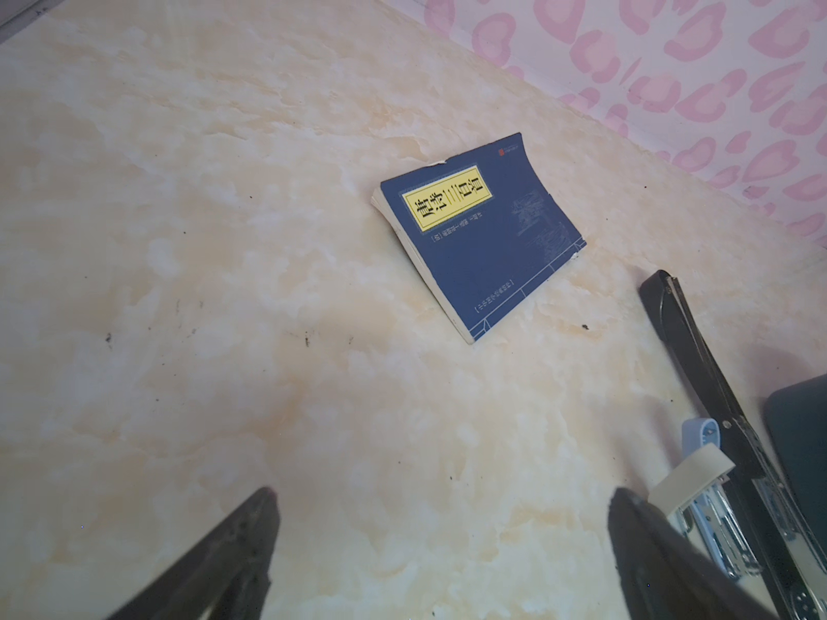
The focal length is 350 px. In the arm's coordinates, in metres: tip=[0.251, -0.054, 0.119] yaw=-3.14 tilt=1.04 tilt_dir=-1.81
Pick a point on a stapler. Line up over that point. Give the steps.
Stapler: at (703, 365)
Going straight down, the gripper lands at: (355, 517)
Gap right in the image ≈ 0.299 m
Gap up in the image ≈ 0.113 m
Image right, in the arm's axes = (cos(yaw), sin(yaw)) = (cos(-3.14), sin(-3.14)) = (-1.000, -0.002)
Image up, in the arm's axes = (-sin(yaw), cos(yaw)) = (0.002, -1.000)
Move = gap right × image right + gap up × image up = 0.299 × (-1.000, -0.002) + 0.113 × (0.002, -1.000) = (-0.299, -0.114) m
Target = tip + move = (0.251, -0.054) + (-0.299, -0.114) = (-0.048, -0.168) m
Length of the move = √((-0.299)² + (-0.114)²) = 0.320 m
Already lined up (within 0.02 m)? 0.320 ≥ 0.02, so no
